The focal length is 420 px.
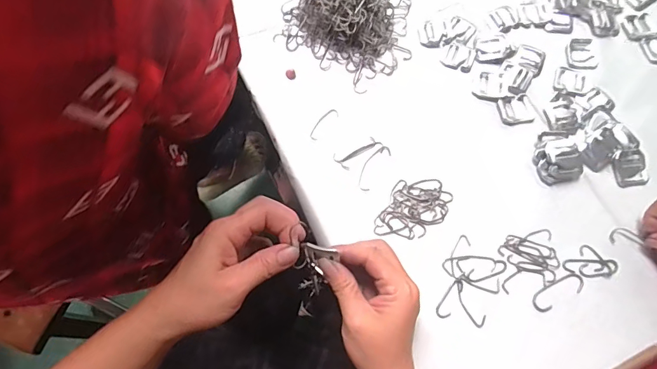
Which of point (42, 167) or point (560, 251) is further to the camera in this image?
point (560, 251)

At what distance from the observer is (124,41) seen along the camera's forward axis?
183 mm

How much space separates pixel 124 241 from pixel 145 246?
4.5 centimetres

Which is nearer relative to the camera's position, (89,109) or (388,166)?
(89,109)

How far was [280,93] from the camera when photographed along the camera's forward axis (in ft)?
1.476

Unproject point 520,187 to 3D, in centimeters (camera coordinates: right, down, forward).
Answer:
(18.8, 0.3, 41.6)

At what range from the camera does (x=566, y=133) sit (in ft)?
1.401

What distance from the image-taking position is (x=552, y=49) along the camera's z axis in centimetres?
47.0

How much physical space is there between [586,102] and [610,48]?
0.259 ft

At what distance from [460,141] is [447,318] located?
0.175m

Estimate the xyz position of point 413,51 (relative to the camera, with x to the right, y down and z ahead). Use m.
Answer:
(0.093, -0.146, 0.467)

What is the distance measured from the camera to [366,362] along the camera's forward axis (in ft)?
1.038

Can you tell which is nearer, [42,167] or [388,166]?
[42,167]

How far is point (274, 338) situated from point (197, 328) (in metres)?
0.246

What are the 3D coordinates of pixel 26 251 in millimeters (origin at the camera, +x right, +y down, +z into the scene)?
(-184, 41, 251)

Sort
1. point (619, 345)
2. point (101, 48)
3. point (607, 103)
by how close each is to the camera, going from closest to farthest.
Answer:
point (101, 48), point (619, 345), point (607, 103)

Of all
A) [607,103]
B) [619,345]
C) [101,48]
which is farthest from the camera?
[607,103]

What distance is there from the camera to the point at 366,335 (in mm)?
315

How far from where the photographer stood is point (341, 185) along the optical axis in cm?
41.7

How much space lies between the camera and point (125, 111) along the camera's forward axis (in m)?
0.210

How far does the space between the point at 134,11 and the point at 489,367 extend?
0.370m

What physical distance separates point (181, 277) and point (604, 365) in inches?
14.19

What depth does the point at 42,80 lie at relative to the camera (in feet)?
0.539
